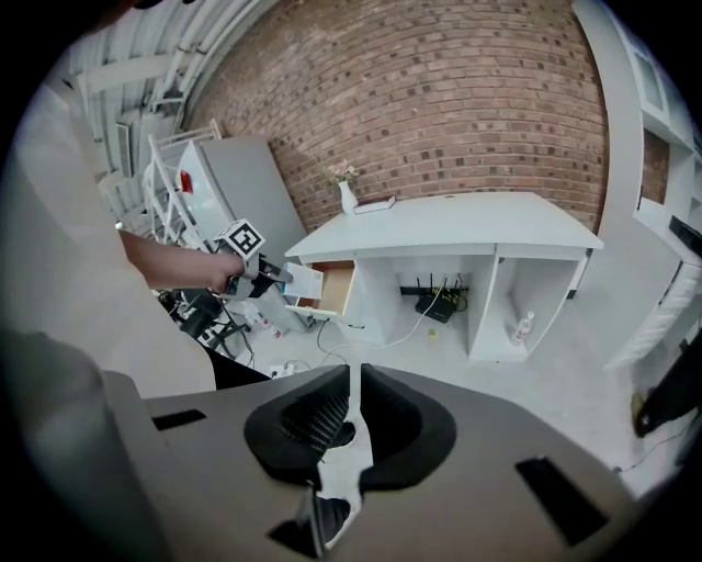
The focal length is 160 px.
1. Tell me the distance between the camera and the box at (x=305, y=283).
I'd estimate 19 in.
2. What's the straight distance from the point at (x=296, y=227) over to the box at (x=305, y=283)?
Roughly 40 in.
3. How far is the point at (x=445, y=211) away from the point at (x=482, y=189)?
It comes to 17 in.
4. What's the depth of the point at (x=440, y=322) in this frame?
It's roughly 42 in from the lens.
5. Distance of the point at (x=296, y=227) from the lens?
That's 52 in.
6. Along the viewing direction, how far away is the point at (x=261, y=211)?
41 in from the camera.
